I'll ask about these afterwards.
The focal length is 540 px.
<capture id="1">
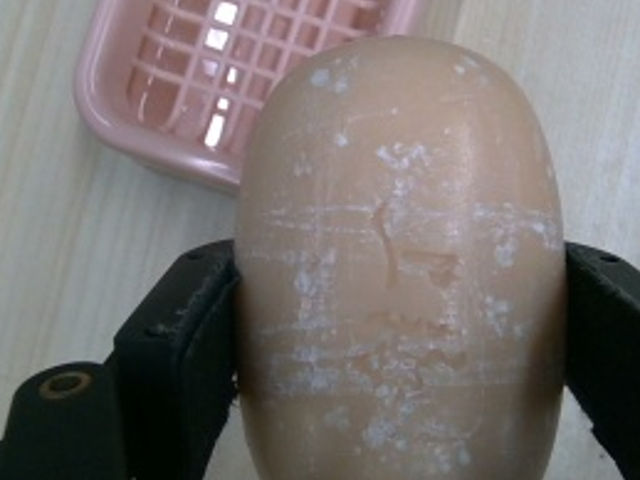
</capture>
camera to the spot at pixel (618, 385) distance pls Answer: 7.4cm
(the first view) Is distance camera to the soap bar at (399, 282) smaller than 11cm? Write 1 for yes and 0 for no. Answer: 1
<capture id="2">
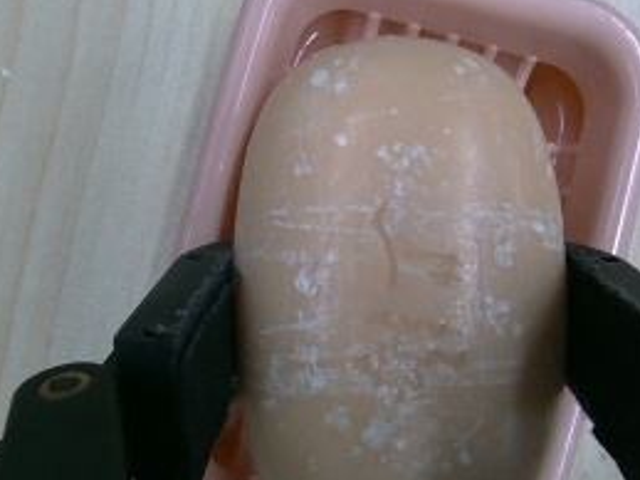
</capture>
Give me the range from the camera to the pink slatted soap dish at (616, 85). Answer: 10.4cm
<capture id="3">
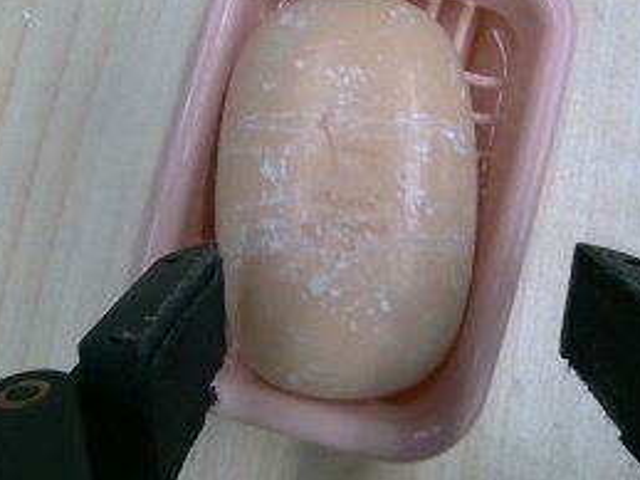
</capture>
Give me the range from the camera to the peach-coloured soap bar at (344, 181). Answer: 10.9cm
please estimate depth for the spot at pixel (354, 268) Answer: 10.8cm
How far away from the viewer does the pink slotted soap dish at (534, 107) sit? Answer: 12.2cm
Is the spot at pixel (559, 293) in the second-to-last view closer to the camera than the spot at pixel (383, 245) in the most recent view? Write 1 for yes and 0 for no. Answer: 1
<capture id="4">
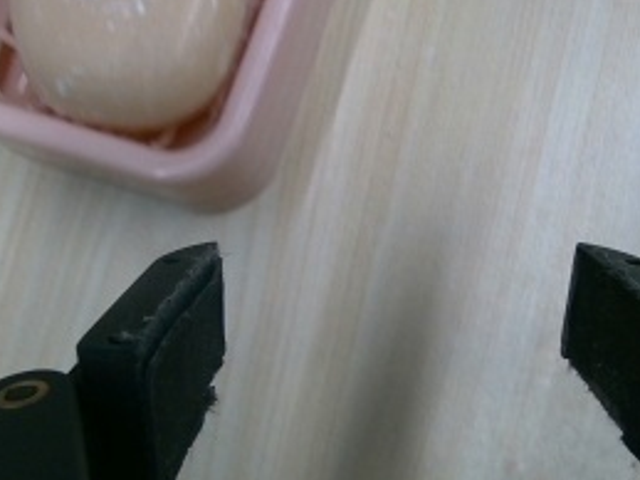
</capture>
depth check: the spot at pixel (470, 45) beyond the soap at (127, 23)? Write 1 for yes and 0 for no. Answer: 1
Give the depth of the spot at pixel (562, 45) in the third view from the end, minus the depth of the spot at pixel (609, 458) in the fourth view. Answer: -3.7cm
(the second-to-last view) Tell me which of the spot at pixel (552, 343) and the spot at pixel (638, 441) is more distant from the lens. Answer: The spot at pixel (552, 343)
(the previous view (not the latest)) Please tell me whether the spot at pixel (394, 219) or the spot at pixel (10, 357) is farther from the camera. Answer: The spot at pixel (10, 357)
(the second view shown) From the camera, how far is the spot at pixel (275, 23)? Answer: 10.6cm
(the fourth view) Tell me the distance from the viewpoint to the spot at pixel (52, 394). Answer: 6.7cm
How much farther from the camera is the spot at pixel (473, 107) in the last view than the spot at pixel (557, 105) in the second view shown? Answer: 3.7cm
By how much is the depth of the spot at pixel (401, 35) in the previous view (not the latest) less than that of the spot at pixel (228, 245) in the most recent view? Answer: 4.5cm
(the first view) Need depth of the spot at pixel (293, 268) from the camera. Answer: 7.9cm
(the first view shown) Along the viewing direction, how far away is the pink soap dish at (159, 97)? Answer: 16.8cm
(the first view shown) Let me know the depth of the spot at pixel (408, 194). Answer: 7.6cm
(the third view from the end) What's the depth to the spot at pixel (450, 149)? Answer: 7.7cm
